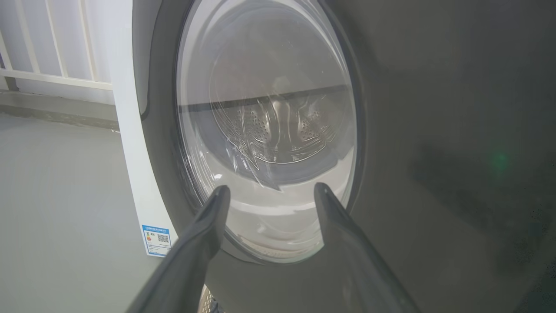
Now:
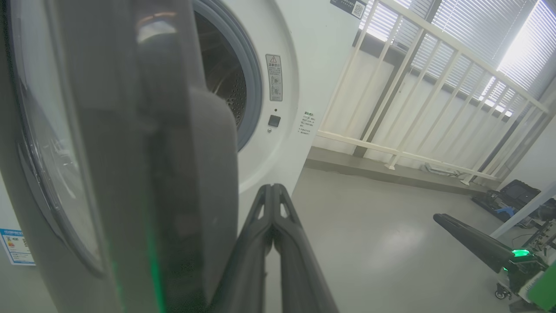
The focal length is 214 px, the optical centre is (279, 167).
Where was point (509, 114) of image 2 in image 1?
out of view
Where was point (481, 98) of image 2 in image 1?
out of view
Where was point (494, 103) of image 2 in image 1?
out of view
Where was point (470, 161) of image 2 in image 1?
out of view
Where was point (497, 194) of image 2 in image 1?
out of view
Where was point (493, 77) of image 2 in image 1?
out of view
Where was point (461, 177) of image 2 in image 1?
out of view
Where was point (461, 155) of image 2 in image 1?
out of view
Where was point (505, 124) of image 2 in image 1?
out of view
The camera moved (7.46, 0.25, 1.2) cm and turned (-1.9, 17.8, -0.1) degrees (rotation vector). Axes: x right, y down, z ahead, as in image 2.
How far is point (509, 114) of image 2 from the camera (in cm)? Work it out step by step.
In image 1: out of view, so can't triangulate
Depth by eye ≈ 189.1 cm
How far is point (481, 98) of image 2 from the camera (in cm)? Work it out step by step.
In image 1: out of view, so can't triangulate
Depth by eye ≈ 171.5 cm
